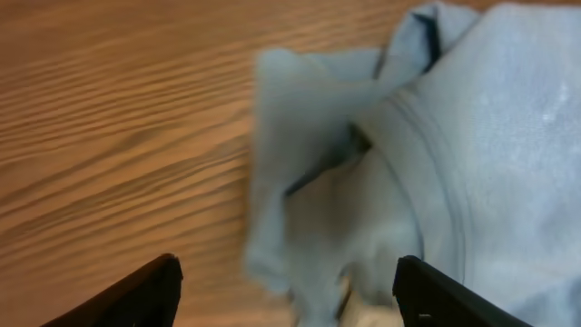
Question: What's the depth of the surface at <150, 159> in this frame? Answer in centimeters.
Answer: 17.9

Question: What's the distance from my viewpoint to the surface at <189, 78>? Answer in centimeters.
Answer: 17.2

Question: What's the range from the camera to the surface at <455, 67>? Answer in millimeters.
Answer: 153

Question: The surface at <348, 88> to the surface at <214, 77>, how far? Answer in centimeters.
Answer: 7.7

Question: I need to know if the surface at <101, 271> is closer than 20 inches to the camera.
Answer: Yes.

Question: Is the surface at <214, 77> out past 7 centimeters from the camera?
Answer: Yes.

